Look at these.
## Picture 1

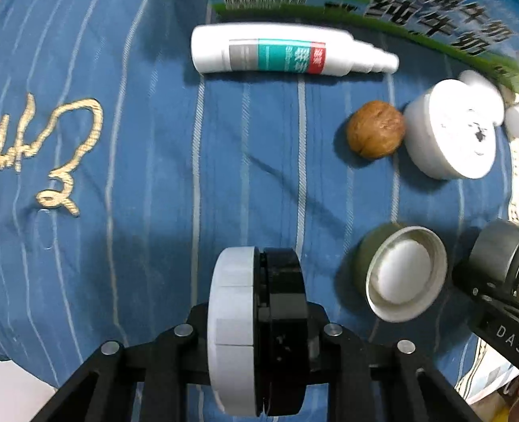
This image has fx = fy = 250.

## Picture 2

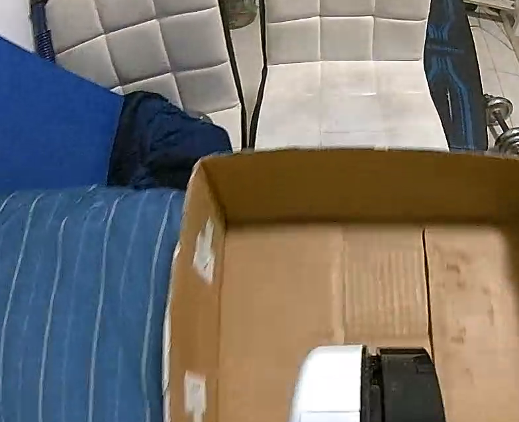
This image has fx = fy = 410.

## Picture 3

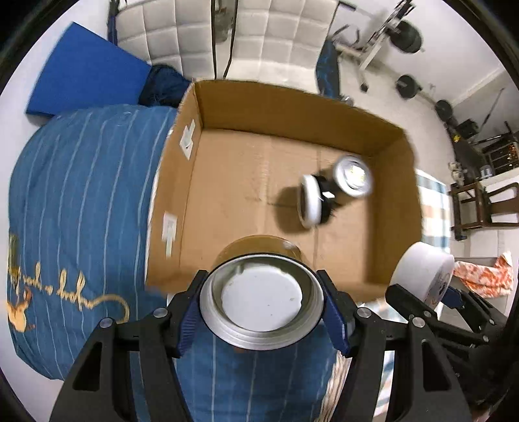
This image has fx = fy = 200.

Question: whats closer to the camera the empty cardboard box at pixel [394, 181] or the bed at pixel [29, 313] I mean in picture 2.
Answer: The empty cardboard box

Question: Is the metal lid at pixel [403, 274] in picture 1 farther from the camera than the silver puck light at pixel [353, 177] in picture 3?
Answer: No

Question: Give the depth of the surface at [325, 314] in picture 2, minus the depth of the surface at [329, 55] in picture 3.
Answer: -68.6 cm

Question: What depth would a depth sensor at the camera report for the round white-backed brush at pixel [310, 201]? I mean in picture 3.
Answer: 23.5 cm

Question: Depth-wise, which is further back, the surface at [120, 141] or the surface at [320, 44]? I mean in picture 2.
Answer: The surface at [320, 44]

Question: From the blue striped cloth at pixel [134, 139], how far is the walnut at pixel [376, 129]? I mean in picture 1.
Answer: 14.6 cm

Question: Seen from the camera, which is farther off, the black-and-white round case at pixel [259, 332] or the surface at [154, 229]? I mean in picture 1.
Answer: The surface at [154, 229]

